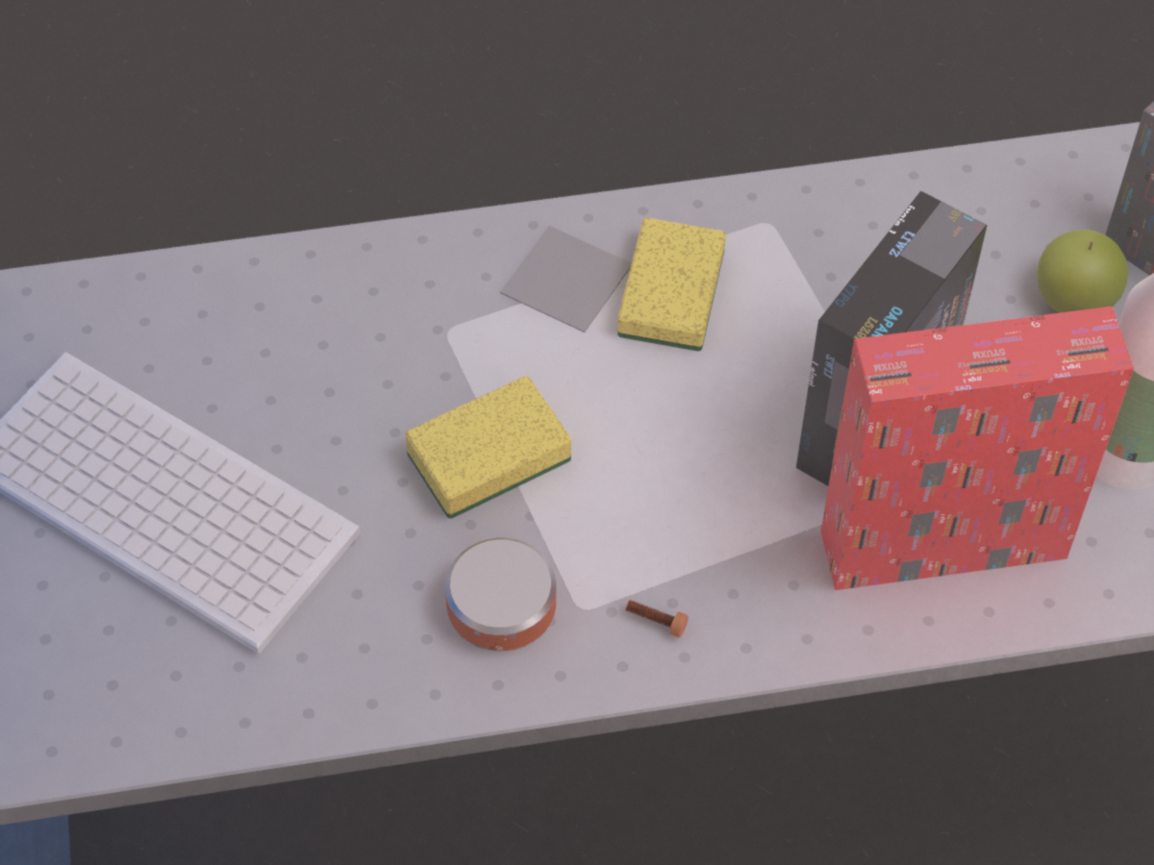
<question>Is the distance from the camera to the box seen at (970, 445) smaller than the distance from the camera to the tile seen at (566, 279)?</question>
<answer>Yes.</answer>
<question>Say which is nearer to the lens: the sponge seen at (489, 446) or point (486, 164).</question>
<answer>The sponge seen at (489, 446).</answer>
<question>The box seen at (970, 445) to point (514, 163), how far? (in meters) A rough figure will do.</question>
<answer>1.3 m.</answer>
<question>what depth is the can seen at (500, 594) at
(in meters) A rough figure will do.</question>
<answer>1.8 m.</answer>
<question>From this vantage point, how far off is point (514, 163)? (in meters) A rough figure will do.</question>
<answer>2.9 m.</answer>
